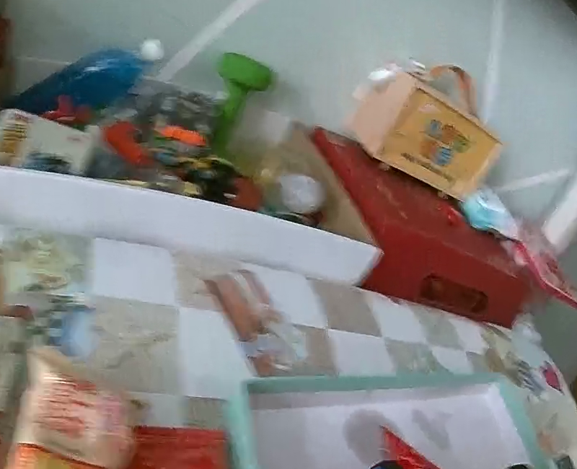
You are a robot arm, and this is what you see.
[request] Depth check: is pixel column 288, row 117 in front of pixel column 184, row 102 from the camera's point of view? Reply YES or NO.
[reply] NO.
[request] What distance separates pixel column 446, row 133 from the camera?
[reply] 622 mm.
[request] depth from camera for pixel column 56, row 314
[reply] 239 mm.
[request] Am I right that pixel column 384, row 347 is closer to the camera than pixel column 252, row 46, or not? Reply YES or NO.
[reply] YES.
